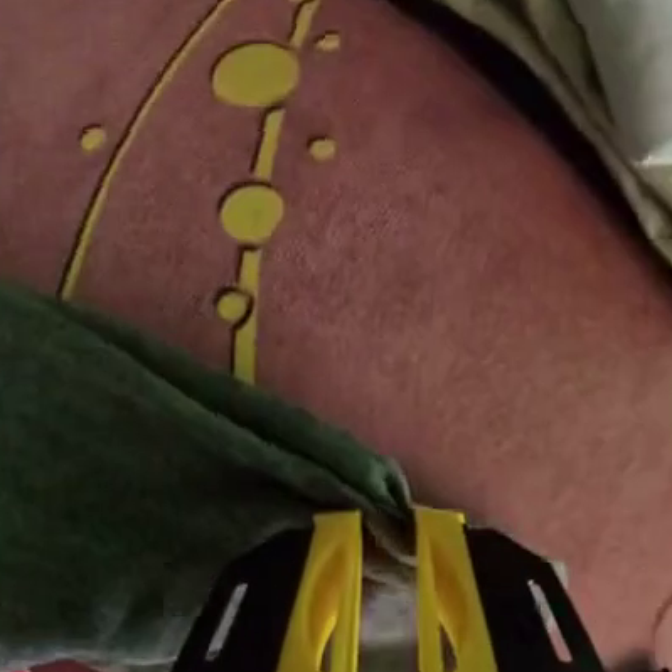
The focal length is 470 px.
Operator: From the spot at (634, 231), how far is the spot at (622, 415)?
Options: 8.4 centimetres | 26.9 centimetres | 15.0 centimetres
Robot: 15.0 centimetres
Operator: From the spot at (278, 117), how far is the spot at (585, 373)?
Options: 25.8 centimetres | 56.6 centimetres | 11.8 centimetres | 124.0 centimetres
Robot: 25.8 centimetres
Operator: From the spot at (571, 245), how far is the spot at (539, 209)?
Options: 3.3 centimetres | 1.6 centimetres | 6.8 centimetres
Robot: 3.3 centimetres
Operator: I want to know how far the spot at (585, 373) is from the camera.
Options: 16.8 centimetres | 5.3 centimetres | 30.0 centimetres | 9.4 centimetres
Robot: 30.0 centimetres
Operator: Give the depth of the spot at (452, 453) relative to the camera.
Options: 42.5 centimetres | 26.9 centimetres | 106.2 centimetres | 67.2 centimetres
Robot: 26.9 centimetres
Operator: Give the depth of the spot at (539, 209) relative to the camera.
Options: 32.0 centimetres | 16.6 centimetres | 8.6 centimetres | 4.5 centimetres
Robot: 32.0 centimetres
